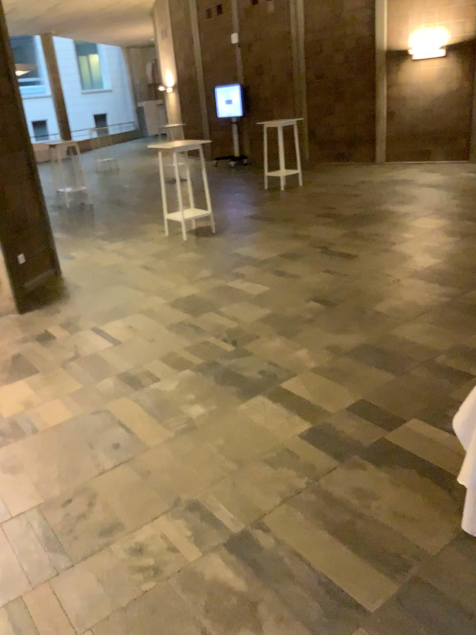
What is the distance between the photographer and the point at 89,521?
2305 millimetres

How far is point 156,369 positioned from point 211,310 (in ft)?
3.38

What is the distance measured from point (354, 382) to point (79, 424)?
1.62m

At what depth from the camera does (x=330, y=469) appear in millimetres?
2484

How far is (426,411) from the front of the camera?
283 cm

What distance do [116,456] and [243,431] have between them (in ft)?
2.18

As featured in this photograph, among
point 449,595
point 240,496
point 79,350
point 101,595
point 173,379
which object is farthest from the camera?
point 79,350

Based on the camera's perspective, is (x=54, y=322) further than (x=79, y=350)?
Yes

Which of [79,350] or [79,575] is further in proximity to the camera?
[79,350]

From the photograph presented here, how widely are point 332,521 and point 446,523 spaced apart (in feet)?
1.46

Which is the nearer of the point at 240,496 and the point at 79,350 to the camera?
the point at 240,496

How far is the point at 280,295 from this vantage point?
464 cm

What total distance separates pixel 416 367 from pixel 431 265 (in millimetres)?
2016

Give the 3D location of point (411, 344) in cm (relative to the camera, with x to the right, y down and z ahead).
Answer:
(117, 23, 356)

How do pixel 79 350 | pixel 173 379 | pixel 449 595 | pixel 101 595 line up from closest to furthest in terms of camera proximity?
pixel 449 595 < pixel 101 595 < pixel 173 379 < pixel 79 350

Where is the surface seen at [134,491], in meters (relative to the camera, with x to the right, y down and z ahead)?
(-0.48, 0.83, 2.46)

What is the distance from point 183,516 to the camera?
228cm

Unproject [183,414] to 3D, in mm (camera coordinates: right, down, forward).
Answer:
(-305, 591, 3039)

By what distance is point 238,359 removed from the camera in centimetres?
359

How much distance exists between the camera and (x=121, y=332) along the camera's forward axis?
4188 mm

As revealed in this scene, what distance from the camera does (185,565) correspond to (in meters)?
2.04

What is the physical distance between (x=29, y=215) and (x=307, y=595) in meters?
4.21

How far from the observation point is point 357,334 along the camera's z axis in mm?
3773
